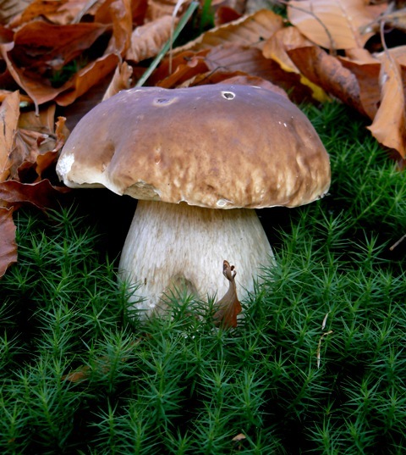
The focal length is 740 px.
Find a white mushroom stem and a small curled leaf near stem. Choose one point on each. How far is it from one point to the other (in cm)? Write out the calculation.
White mushroom stem: at (190, 252), depth ≈ 31.3 cm
Small curled leaf near stem: at (227, 301), depth ≈ 29.1 cm
Difference across the image ≈ 2.4 cm
Depth difference = 31.3 - 29.1 = 2.2 cm
Straight-line distance = √(difference across the image² + depth difference²) = √(2.4² + 2.2²) = 3.3 cm
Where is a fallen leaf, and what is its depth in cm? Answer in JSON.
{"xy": [238, 32], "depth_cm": 44.7}
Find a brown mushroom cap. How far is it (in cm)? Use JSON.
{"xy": [199, 147], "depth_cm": 28.0}
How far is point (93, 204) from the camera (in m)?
0.35
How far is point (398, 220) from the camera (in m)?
0.34
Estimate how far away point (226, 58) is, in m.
0.41
